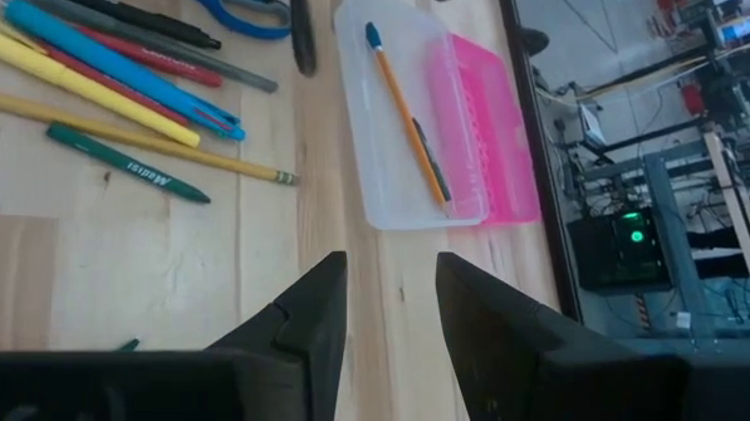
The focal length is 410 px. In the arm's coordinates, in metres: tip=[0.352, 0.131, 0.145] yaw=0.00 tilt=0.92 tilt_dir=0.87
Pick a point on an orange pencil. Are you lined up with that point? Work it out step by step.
Orange pencil: at (406, 112)
Where the gripper would land if it went straight down: (184, 295)
Offset right in the picture ≈ 0.184 m
Offset up in the picture ≈ 0.180 m
Picture right, in the arm's axes = (cos(yaw), sin(yaw)) = (cos(0.00), sin(0.00)) = (1.000, 0.000)
Picture up, in the arm's axes = (-sin(yaw), cos(yaw)) = (0.000, 1.000)
Move = offset right × picture right + offset up × picture up = 0.184 × (1.000, 0.000) + 0.180 × (0.000, 1.000) = (0.184, 0.180) m
New position = tip + move = (0.352, 0.131) + (0.184, 0.180) = (0.536, 0.311) m
Distance to move = √(0.184² + 0.180²) = 0.257 m
Lined up (within 0.02 m)? 0.257 ≥ 0.02, so no
